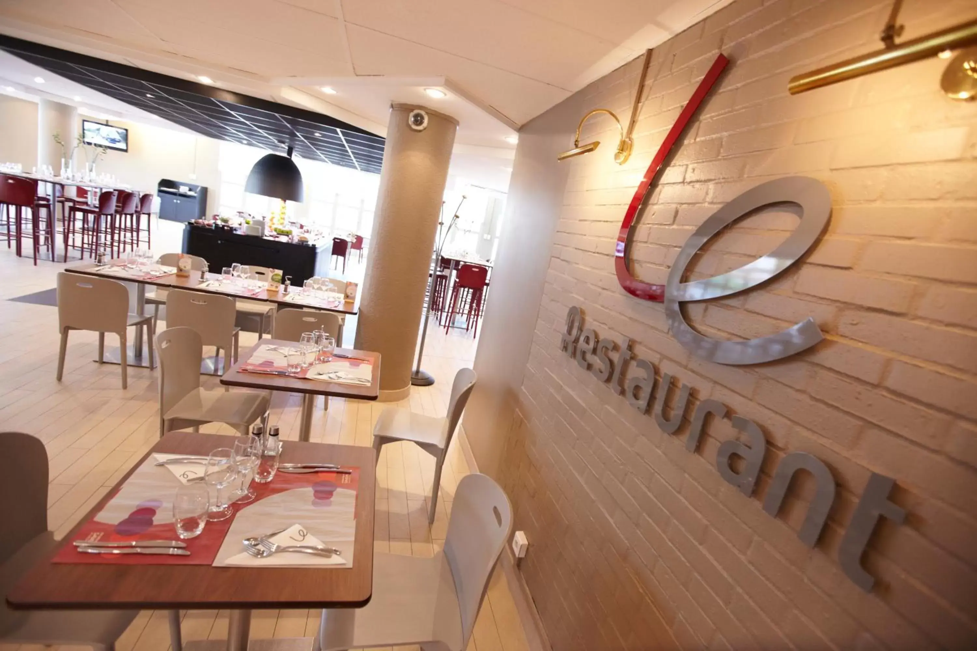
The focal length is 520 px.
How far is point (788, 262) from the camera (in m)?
0.94
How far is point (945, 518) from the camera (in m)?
0.71
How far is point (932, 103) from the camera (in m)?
0.80
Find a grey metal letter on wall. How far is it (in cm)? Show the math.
Position in the image: (750, 272)
Opposite edges: (701, 356), (803, 177)
Span in the image = √((803 − 701)² + (356 − 177)²) = 206 px
Real span ≈ 39.8 cm
Distance from the camera = focal length × real span / span in the image = 520 × 39.8 / 206 = 100.5 cm
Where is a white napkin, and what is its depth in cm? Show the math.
Position in the image: (288, 556)
Opposite edges: (225, 561), (343, 558)
Span in the image = √((343 − 225)² + (561 − 558)²) = 118 px
Real span ≈ 23.6 cm
Distance from the camera = focal length × real span / span in the image = 520 × 23.6 / 118 = 104.0 cm
